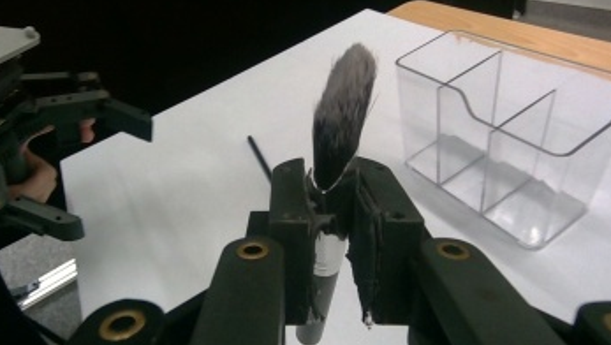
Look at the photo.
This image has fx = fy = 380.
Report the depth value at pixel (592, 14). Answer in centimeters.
I'd estimate 155.4 centimeters.
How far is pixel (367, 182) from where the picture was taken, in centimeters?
Somewhere near 9.3 centimeters.
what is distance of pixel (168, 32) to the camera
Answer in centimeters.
I'd say 112.2 centimeters.
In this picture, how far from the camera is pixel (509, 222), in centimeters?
About 26.0 centimeters from the camera.
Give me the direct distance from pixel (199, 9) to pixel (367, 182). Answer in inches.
They're about 47.2 inches apart.
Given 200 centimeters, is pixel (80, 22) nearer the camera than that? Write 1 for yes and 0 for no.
1
